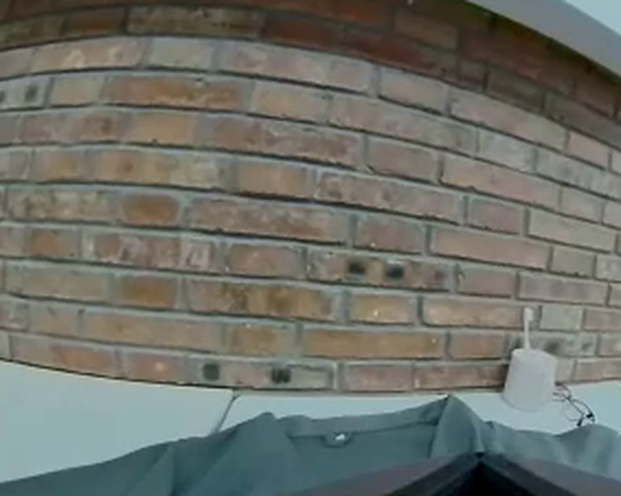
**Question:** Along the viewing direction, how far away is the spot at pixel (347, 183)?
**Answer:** 515 mm.

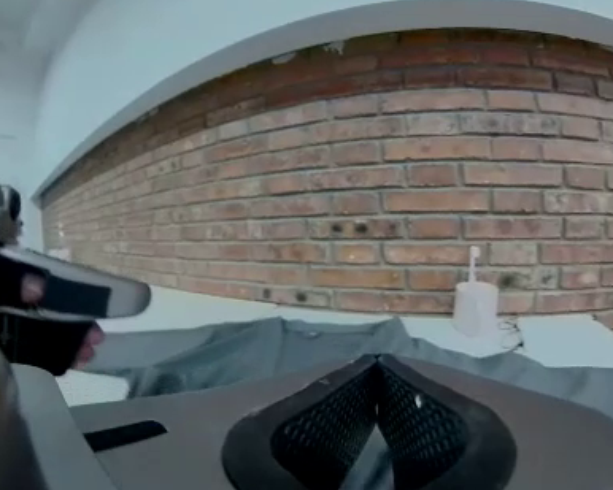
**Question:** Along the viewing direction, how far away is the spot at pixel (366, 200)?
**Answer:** 528 mm.

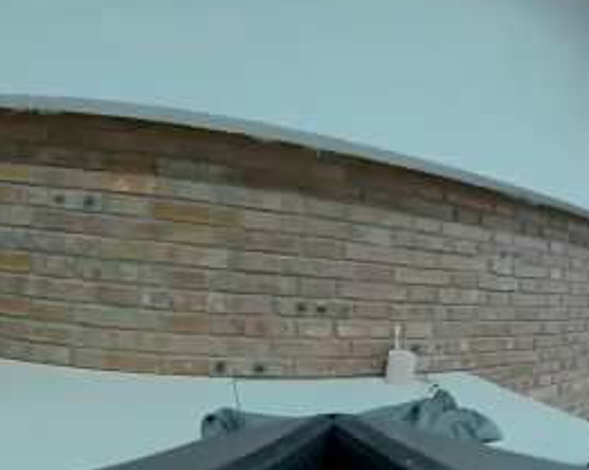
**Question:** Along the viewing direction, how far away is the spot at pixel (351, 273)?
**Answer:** 996 mm.

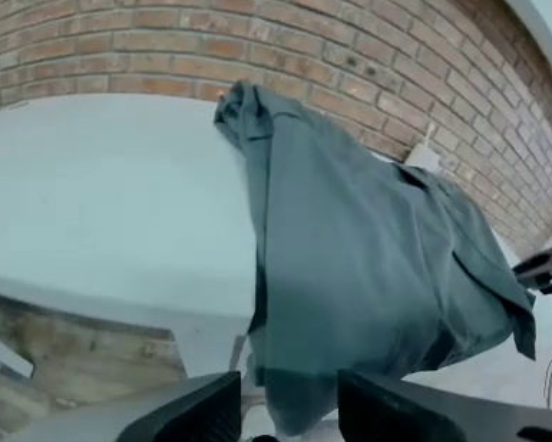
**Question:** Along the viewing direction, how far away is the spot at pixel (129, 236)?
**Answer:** 112 mm.

